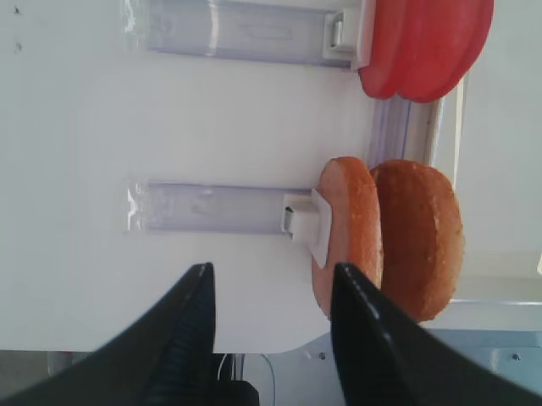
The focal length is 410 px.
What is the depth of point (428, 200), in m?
0.21
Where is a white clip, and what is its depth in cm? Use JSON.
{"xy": [305, 222], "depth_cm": 25.2}
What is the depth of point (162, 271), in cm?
29.5
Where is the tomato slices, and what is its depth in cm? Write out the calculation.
Location: (423, 46)
Opposite edges: (371, 51), (481, 51)
Size in the image = 481 − 371 = 110 px
Actual size ≈ 5.4 cm
Depth = focal length × actual size ÷ size in the image = 410 × 5.4 ÷ 110 = 20.1 cm
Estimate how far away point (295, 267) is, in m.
0.30
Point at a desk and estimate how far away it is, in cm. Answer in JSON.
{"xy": [76, 127], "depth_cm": 26.9}
